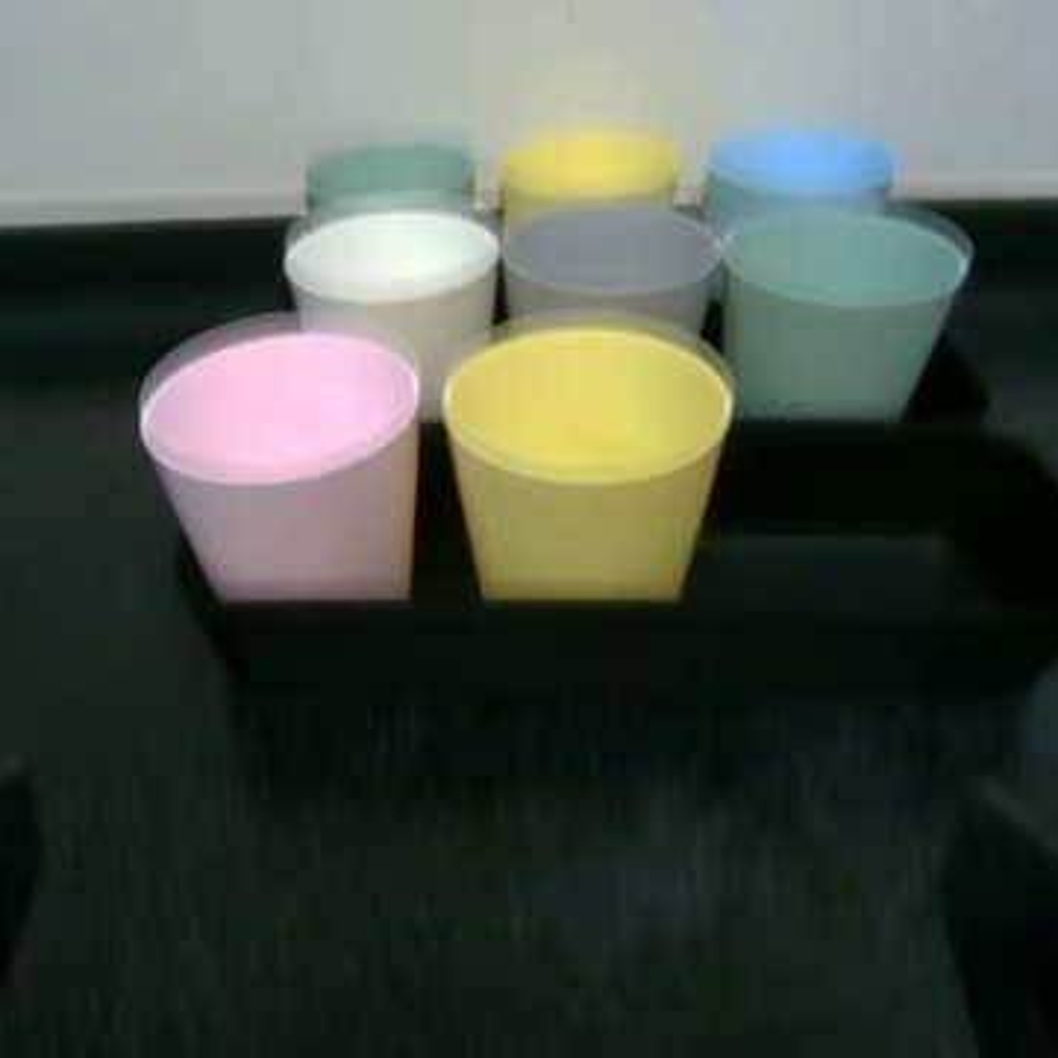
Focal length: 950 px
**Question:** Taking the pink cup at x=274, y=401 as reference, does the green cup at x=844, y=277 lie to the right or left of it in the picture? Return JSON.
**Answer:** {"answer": "right"}

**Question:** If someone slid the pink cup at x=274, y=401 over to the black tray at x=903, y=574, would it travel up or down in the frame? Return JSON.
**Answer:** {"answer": "down"}

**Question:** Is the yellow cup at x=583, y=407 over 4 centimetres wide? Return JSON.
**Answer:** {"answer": true}

